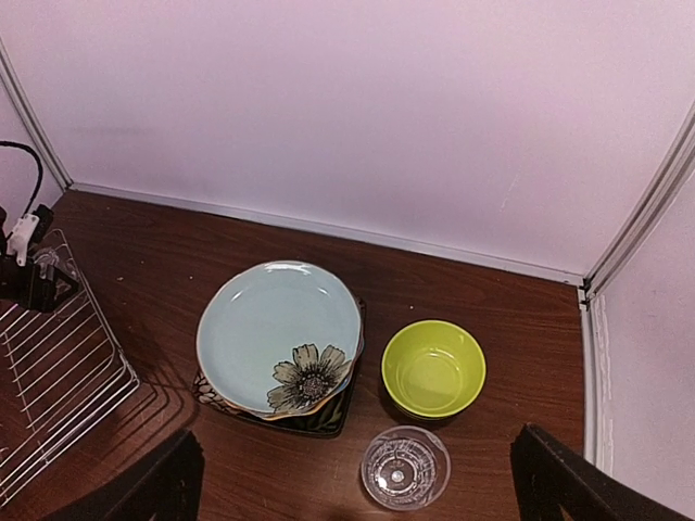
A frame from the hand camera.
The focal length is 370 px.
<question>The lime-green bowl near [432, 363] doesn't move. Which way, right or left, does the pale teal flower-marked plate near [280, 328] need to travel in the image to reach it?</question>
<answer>right</answer>
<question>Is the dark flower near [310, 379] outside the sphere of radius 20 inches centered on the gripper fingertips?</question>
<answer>no</answer>
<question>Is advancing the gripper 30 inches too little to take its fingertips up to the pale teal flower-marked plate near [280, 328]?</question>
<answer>no</answer>
